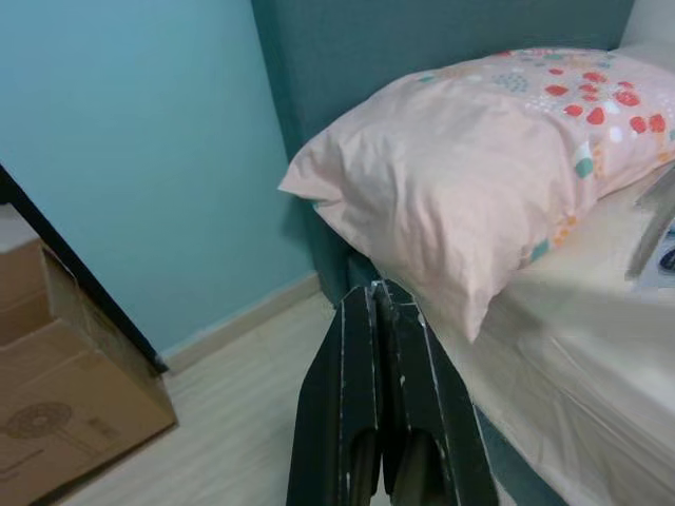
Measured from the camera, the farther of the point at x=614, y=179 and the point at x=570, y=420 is the point at x=614, y=179.
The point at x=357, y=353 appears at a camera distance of 78mm.
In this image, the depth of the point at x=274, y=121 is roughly 757mm.
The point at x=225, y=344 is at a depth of 1004mm.
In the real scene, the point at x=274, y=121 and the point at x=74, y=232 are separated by 373mm, point to point.
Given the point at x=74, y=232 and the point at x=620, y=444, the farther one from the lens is the point at x=74, y=232.
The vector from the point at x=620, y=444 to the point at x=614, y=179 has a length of 340mm.
